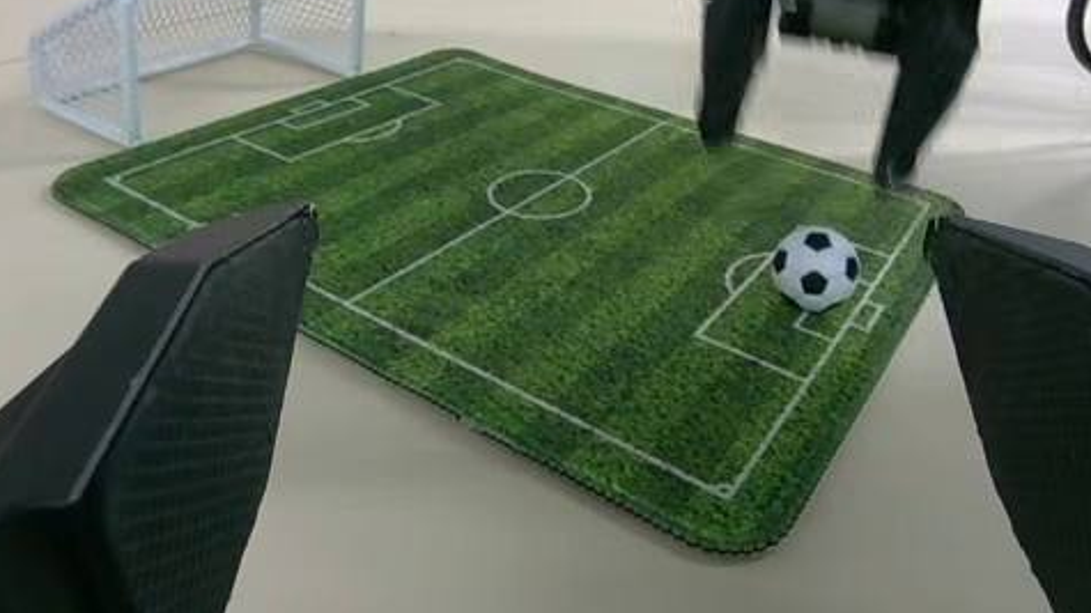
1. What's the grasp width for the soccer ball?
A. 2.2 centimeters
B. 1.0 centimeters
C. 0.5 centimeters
A.
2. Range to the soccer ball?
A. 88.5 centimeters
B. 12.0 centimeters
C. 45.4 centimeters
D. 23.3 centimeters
D.
